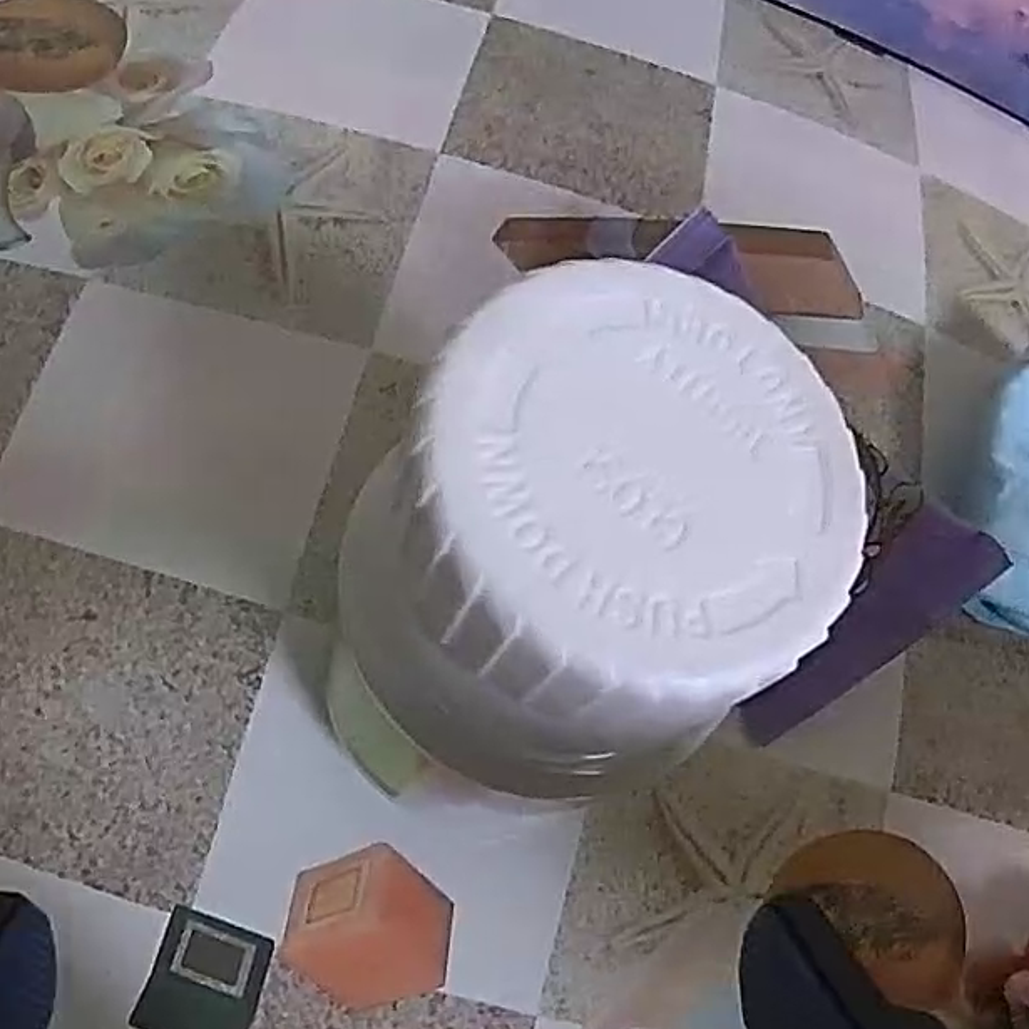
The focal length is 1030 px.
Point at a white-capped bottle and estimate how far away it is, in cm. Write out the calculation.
Position in the image: (631, 507)
Edge pixels: (445, 344), (732, 709)
Apparent size = sqrt((732 - 445)^2 + (709 - 344)^2) = 464 px
Real size: about 4.6 cm
Depth = focal length * real size / apparent size = 1030 * 4.6 / 464 = 10.2 cm
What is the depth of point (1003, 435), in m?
0.202
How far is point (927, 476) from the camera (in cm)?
22.1
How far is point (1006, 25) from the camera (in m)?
0.241
